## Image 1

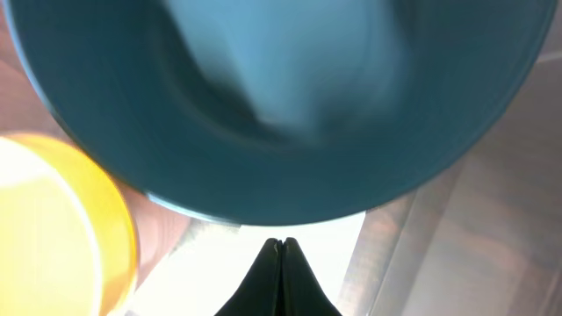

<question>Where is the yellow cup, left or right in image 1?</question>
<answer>left</answer>
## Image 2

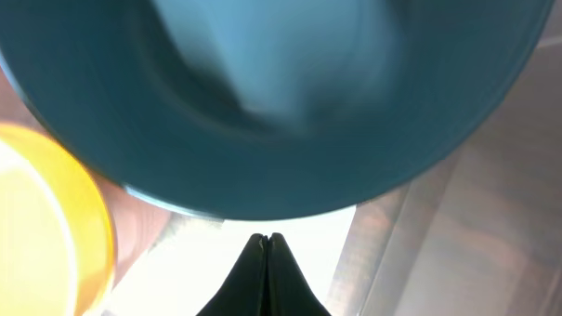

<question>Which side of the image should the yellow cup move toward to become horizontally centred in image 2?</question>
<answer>right</answer>
